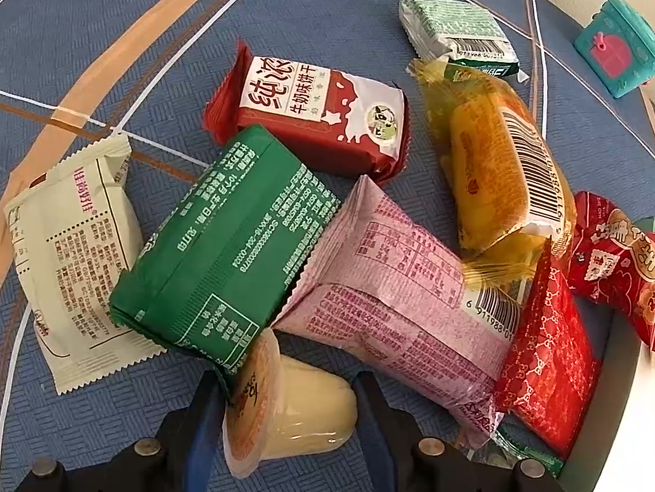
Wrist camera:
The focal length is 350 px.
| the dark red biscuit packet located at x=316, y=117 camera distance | 11.8 centimeters |
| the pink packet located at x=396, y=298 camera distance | 10.0 centimeters |
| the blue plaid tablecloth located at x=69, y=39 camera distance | 14.0 centimeters |
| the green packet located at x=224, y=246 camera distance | 9.8 centimeters |
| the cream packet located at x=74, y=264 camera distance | 10.8 centimeters |
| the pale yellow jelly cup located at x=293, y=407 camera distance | 9.1 centimeters |
